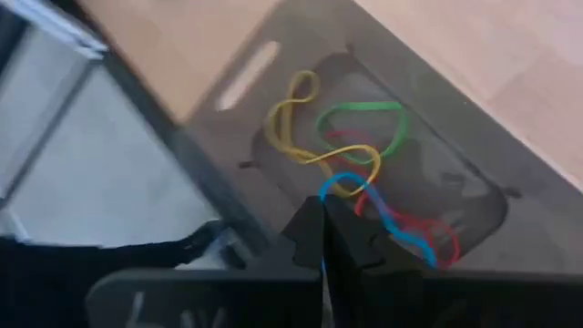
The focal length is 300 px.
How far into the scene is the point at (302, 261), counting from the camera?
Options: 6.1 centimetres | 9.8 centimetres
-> 6.1 centimetres
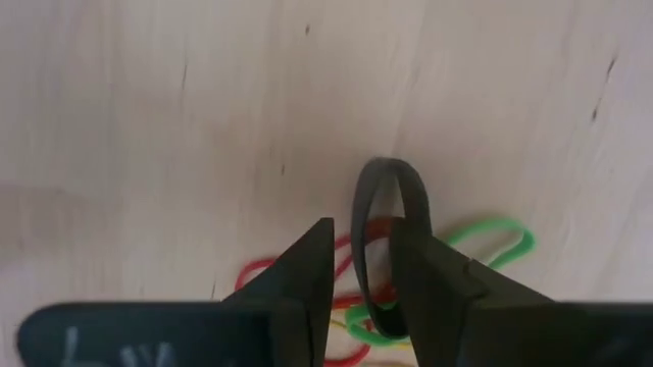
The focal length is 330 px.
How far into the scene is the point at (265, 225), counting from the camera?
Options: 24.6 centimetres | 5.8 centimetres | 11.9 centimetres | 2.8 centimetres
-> 11.9 centimetres
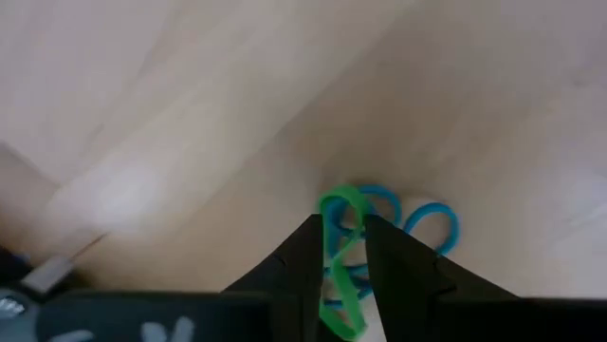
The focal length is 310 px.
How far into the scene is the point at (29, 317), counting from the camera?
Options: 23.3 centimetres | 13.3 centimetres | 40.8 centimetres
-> 13.3 centimetres
